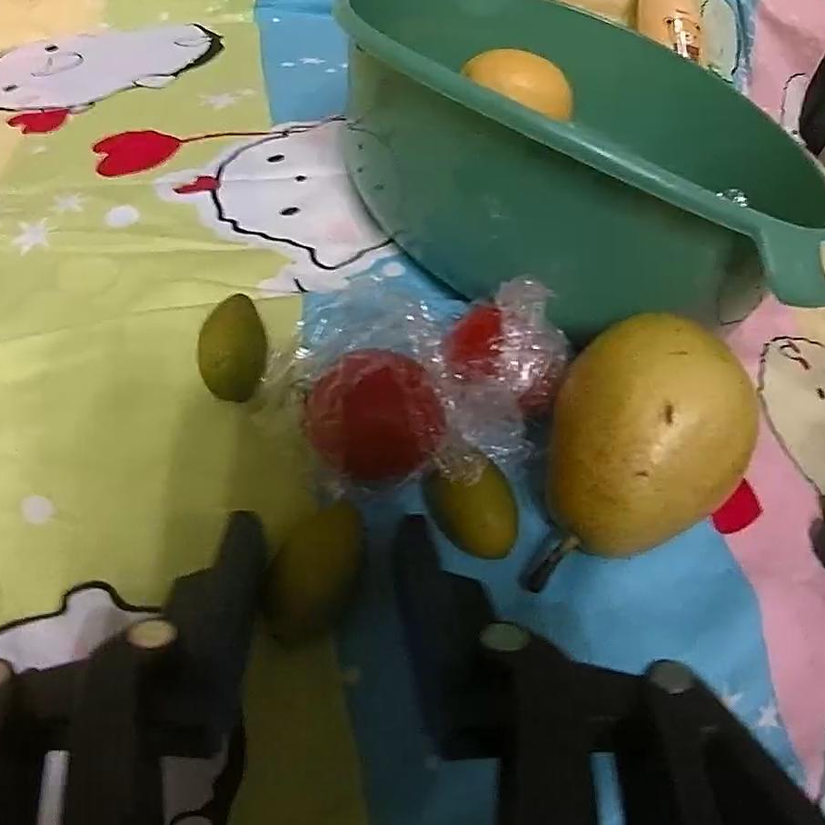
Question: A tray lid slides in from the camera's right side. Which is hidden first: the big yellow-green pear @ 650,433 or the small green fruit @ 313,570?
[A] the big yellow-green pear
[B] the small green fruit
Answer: [A]

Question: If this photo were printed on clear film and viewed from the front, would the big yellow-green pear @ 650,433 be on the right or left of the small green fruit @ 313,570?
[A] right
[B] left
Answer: [A]

